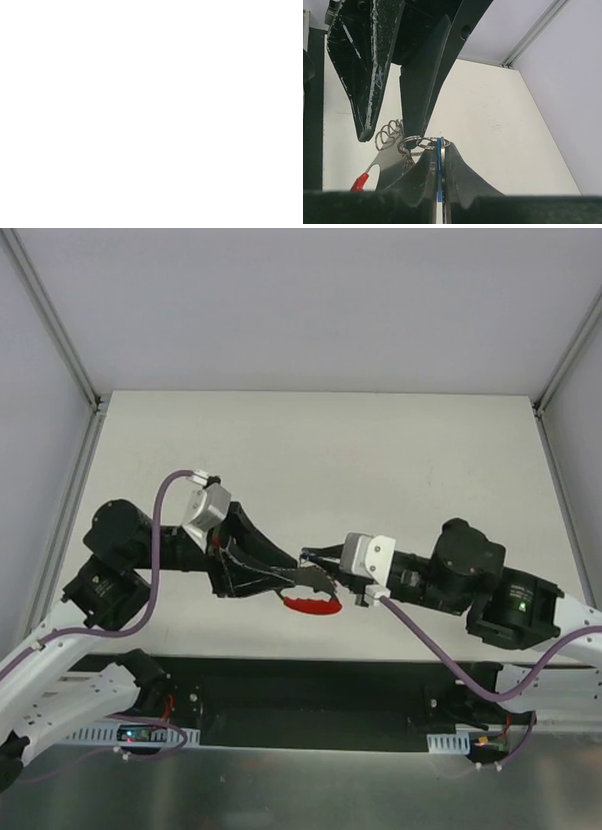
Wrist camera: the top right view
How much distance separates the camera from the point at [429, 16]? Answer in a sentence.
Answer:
Looking through the camera, the point at [429, 16] is about 16.5 cm away.
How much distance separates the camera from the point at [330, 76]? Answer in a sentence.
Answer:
Looking through the camera, the point at [330, 76] is about 57.7 cm away.
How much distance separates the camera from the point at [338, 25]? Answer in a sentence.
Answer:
Looking through the camera, the point at [338, 25] is about 15.8 cm away.
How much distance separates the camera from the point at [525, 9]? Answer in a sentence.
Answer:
Looking through the camera, the point at [525, 9] is about 84.5 cm away.
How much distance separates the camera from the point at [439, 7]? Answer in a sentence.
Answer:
Looking through the camera, the point at [439, 7] is about 16.2 cm away.
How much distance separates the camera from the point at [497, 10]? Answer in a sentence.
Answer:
Looking through the camera, the point at [497, 10] is about 81.7 cm away.
